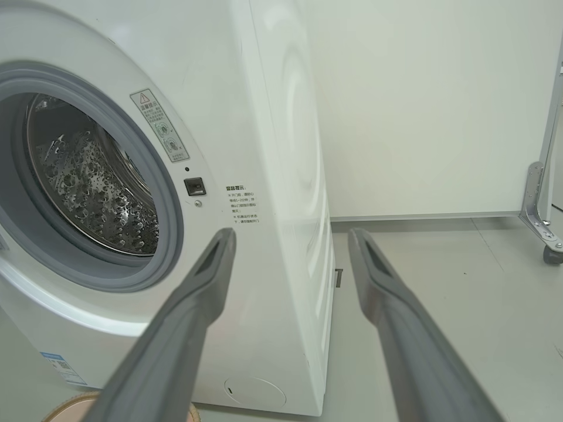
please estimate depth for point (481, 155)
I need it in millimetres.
834

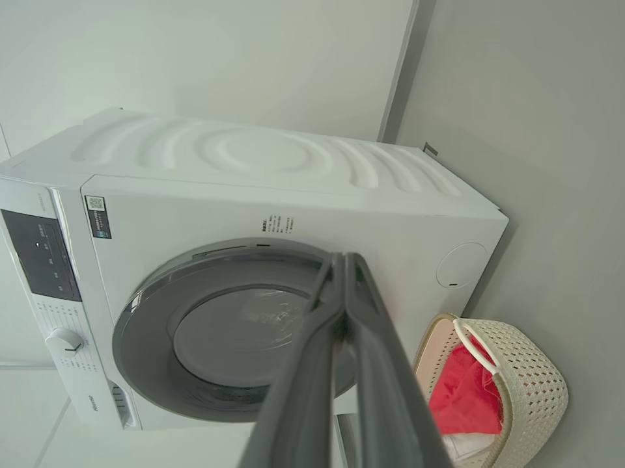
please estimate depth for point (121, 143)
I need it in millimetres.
615

